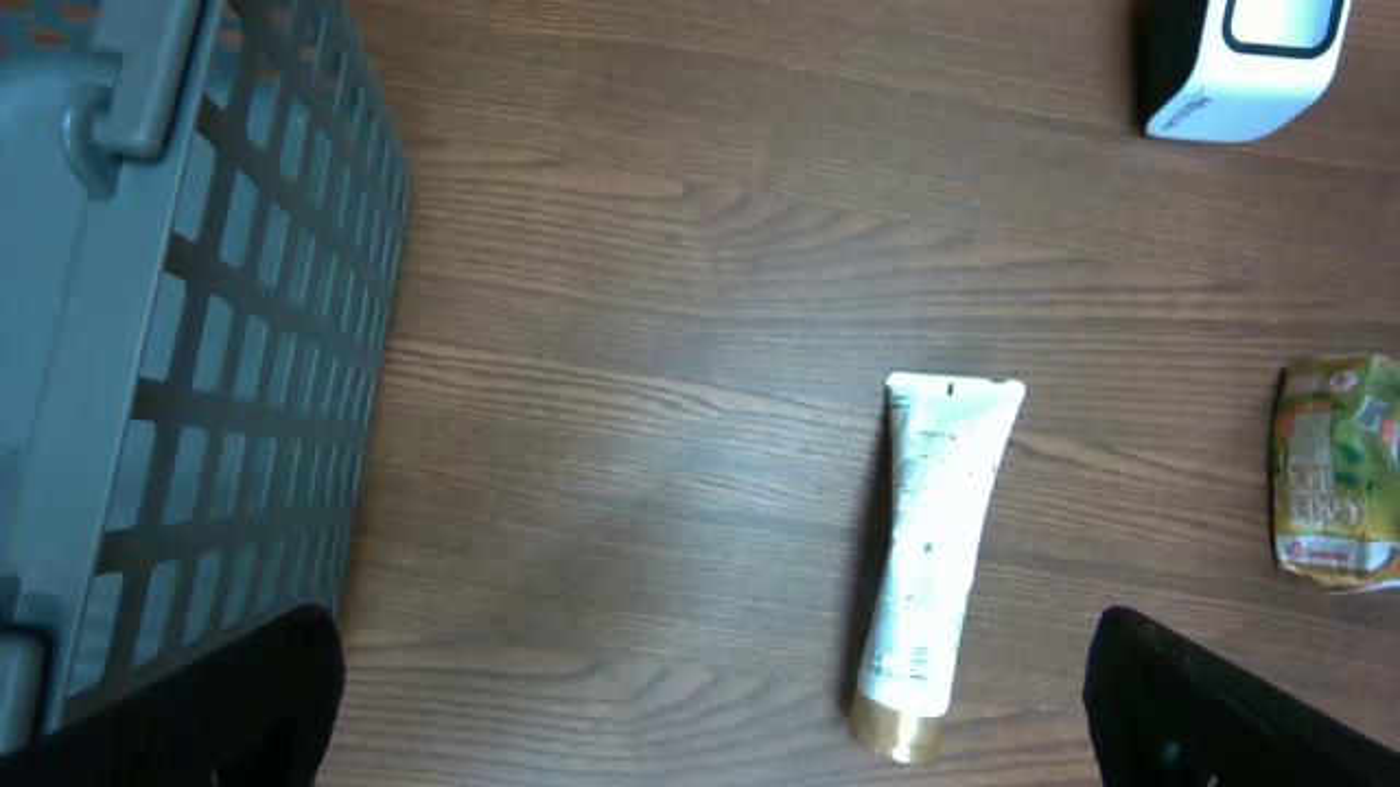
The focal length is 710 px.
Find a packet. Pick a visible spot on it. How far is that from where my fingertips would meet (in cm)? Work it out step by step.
Where the fingertips would meet: at (696, 646), depth: about 9.5 cm
Packet: at (1337, 473), depth: about 41.4 cm
Ahead = object depth - fingertip depth = 41.4 - 9.5 = 31.9 cm
Right of the fingertips: about 37.4 cm
Down from the fingertips: about 1.2 cm
Total distance = sqrt(ahead^2 + right^2 + down^2) = sqrt(31.9^2 + 37.4^2 + 1.2^2) = 49.2 cm
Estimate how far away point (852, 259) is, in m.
0.440
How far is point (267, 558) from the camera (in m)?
0.248
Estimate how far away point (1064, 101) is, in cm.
46.9
